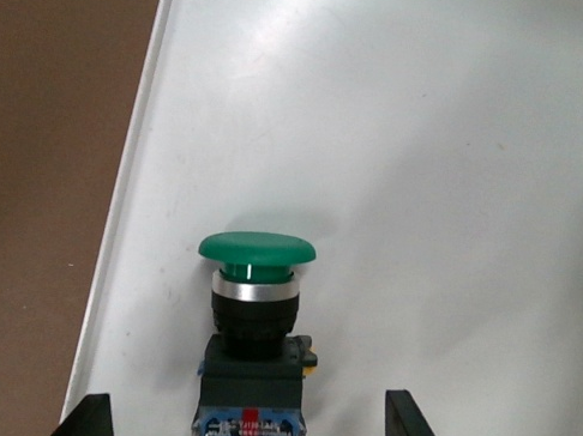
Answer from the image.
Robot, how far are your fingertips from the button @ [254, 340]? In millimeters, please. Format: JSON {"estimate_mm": 28}
